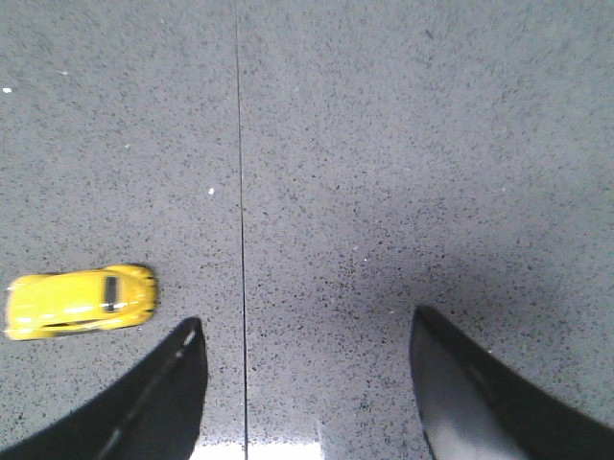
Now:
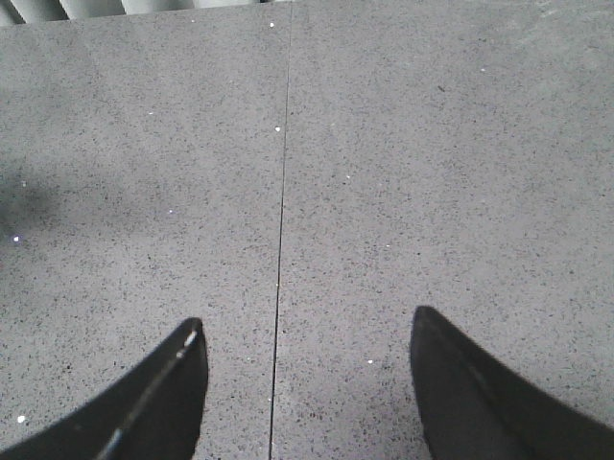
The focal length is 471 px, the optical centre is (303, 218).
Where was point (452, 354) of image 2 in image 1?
on the gripper
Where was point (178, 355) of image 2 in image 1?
on the gripper
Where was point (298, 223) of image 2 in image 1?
[262, 231]
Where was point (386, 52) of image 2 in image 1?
out of view
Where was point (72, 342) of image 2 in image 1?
[17, 389]
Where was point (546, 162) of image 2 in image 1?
[547, 144]
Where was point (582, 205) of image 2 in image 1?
[583, 202]
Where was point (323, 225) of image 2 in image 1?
[291, 234]
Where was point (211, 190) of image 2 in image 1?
[154, 186]
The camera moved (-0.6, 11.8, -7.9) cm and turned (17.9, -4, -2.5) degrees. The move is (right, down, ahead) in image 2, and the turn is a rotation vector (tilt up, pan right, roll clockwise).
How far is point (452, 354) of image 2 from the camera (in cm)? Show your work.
Same point in image 1: it moves with the camera, so can't triangulate
Estimated depth ≈ 8.9 cm
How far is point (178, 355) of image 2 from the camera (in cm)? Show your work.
Same point in image 1: it moves with the camera, so can't triangulate
Estimated depth ≈ 9.3 cm
